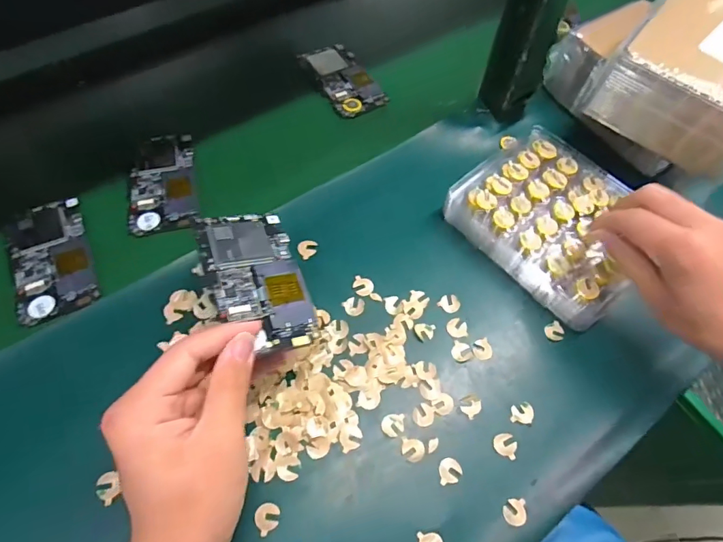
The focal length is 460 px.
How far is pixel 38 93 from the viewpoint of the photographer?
620 mm

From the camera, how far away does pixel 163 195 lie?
47.1 cm

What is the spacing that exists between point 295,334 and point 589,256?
0.887 feet

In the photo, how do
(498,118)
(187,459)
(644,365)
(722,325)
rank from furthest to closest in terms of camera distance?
(498,118), (644,365), (722,325), (187,459)

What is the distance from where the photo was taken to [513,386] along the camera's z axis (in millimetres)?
384

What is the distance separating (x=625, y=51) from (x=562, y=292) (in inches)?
8.22

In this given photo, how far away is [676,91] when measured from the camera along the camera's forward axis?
367mm

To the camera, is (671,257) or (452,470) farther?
(452,470)

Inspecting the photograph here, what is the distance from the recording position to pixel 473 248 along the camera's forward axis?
0.45m

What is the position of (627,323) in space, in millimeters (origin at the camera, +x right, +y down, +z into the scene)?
(242, 47, 406)

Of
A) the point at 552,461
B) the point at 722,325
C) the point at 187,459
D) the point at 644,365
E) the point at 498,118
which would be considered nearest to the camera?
the point at 187,459

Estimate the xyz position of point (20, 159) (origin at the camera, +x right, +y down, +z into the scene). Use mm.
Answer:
(-452, -148, 629)

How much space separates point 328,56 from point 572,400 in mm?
488

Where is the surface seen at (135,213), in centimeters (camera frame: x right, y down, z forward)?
(-22.0, -5.6, 45.8)

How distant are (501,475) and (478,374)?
0.08 metres

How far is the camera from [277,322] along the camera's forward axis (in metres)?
0.32

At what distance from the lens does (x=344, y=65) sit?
1.903ft

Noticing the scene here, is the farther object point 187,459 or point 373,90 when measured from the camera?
point 373,90

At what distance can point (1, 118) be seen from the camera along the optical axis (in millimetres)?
603

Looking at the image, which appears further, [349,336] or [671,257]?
[349,336]

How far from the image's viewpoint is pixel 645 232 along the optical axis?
324 mm

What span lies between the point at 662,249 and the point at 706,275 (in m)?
0.03

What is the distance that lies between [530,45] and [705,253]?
257mm
